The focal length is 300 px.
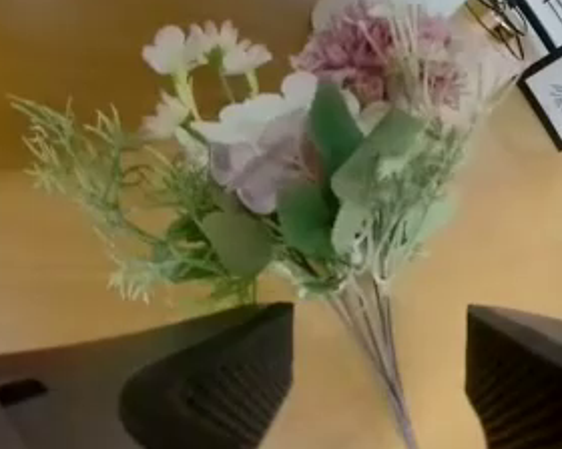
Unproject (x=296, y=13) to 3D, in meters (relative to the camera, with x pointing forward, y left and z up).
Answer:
(0.219, -0.004, 0.176)

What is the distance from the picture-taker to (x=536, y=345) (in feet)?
0.185

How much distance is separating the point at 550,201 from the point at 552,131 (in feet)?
0.481

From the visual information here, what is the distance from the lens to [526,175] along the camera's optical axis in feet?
0.929

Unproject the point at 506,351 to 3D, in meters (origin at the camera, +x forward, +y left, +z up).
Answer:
(0.066, -0.058, -0.038)

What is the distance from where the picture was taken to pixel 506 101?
1.019ft

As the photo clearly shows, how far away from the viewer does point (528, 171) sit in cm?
28.7

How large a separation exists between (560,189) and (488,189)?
198 millimetres

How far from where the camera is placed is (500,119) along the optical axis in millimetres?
292

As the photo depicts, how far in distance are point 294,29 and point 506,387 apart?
10.22 inches

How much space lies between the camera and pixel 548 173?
30.7 centimetres

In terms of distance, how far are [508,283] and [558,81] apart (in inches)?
13.05

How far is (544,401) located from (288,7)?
289 mm

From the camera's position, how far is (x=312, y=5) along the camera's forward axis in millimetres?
226

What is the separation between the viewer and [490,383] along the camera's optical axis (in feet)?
0.249

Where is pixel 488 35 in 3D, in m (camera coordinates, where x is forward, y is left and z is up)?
(0.339, -0.319, 0.299)

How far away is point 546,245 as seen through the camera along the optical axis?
266mm
